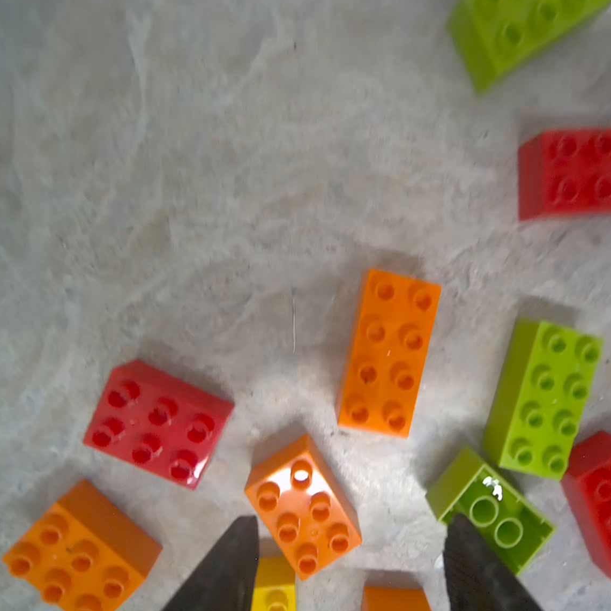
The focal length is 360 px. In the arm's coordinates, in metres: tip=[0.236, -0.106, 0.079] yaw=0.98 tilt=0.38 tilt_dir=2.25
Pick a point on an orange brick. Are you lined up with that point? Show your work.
Orange brick: pixel (303, 508)
Going straight down, the gripper lands at: (334, 424)
Gap right in the picture ~ -0.014 m
Gap up in the picture ~ -0.026 m
Picture right, in the arm's axes = (cos(yaw), sin(yaw)) = (cos(0.98), sin(0.98)) = (0.557, 0.830)
Picture up, in the arm's axes = (-sin(yaw), cos(yaw)) = (-0.830, 0.557)
Move = gap right * picture right + gap up * picture up = -0.014 * (0.557, 0.830) + (-0.026) * (-0.830, 0.557) = (0.014, -0.026) m
New position = tip + move = (0.236, -0.106) + (0.014, -0.026) = (0.250, -0.132) m
Distance to move = sqrt(0.014**2 + (-0.026)**2) = 0.030 m
Lined up (within 0.02 m)? 0.030 >= 0.02, so no
